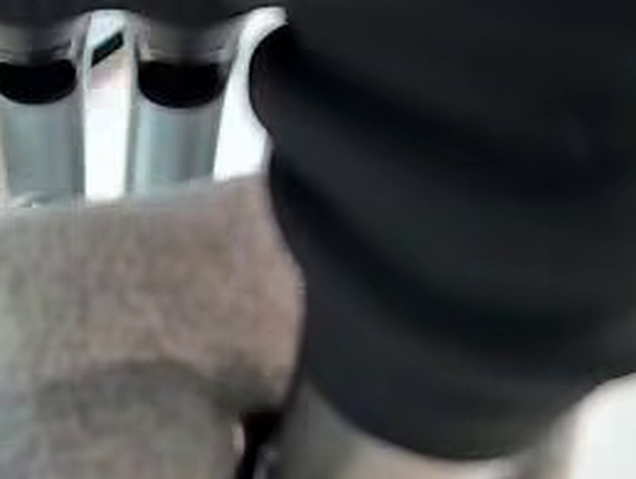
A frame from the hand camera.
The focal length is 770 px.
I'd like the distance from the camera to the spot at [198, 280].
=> 10.1 cm.
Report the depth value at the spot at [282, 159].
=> 7.1 cm.
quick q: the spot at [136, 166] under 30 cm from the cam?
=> Yes.
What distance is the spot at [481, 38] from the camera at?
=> 5.7 cm.
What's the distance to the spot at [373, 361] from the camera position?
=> 7.3 cm.
